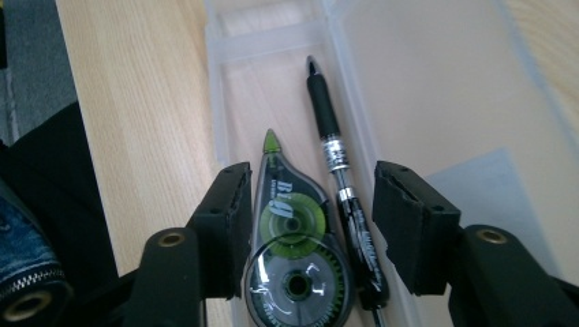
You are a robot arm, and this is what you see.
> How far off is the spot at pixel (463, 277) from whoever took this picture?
~0.067 m
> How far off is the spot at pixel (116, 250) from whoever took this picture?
~0.157 m
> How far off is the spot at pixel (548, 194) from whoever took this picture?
~0.149 m
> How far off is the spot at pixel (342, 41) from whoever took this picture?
~0.188 m
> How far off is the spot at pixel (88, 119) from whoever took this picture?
~0.184 m
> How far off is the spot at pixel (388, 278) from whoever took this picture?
~0.142 m
